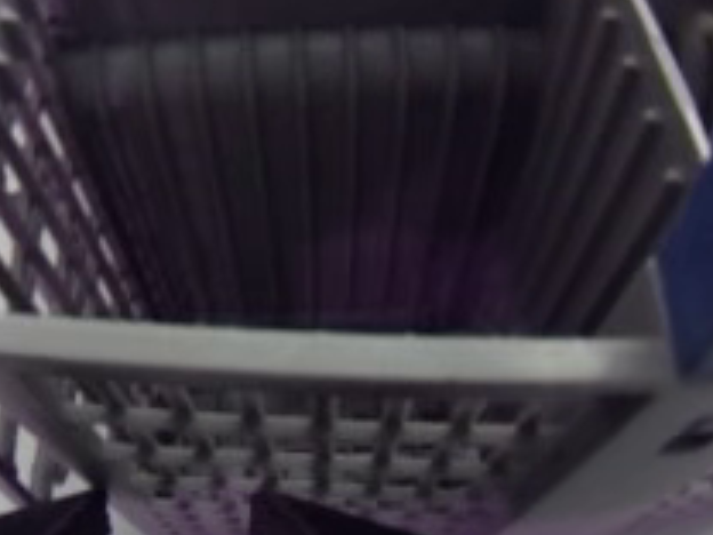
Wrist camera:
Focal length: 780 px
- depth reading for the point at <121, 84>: 12.8 cm
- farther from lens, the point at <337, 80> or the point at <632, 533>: the point at <632, 533>
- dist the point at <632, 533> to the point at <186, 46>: 13.5 cm
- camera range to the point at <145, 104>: 13.1 cm
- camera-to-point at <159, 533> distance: 14.1 cm
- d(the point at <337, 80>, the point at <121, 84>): 3.8 cm
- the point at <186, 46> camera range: 12.9 cm
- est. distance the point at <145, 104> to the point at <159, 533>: 8.1 cm
